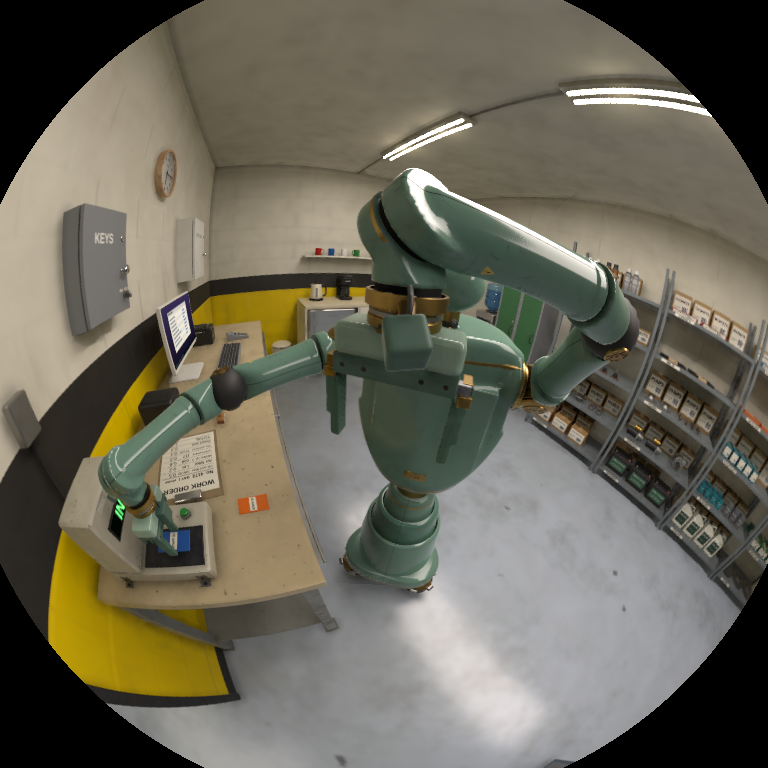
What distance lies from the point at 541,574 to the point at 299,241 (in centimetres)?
399.6

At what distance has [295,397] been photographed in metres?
2.662

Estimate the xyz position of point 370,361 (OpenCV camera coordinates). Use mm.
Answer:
(-11, -19, 213)

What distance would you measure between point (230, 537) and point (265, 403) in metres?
0.614

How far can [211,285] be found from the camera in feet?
8.094

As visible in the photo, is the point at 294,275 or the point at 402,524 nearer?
the point at 402,524

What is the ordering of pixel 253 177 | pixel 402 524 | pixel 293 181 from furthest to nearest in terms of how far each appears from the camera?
pixel 293 181, pixel 253 177, pixel 402 524

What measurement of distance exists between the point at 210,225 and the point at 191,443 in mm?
2859

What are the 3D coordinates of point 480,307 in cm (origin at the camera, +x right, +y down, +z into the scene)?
(145.4, -115.3, 354.6)

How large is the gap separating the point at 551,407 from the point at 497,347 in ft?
0.626

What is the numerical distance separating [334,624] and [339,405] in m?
1.193

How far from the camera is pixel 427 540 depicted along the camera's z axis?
864 mm

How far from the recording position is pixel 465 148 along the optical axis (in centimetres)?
153.3

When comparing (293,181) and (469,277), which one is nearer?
(469,277)

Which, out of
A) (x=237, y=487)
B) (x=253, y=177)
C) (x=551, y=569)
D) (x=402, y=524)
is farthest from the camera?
(x=253, y=177)

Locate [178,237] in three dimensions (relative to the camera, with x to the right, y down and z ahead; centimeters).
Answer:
(-140.6, -100.2, 113.8)

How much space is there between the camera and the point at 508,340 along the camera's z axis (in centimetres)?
52.4

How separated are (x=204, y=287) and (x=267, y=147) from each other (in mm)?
1654

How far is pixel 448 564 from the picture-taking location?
120.9cm

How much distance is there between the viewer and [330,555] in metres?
1.215

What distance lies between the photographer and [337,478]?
1.761 meters

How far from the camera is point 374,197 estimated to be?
0.157 metres

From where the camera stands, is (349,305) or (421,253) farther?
(349,305)
